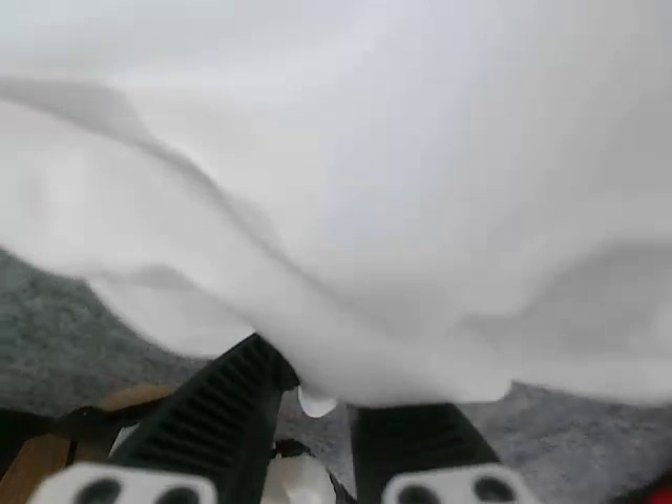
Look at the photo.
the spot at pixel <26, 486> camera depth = 233 mm
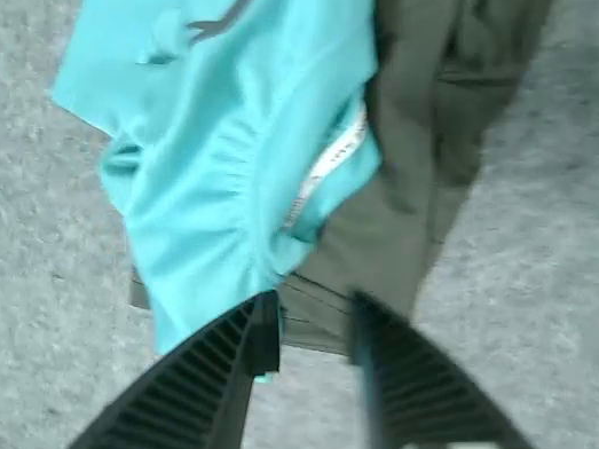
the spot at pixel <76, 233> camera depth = 283 mm
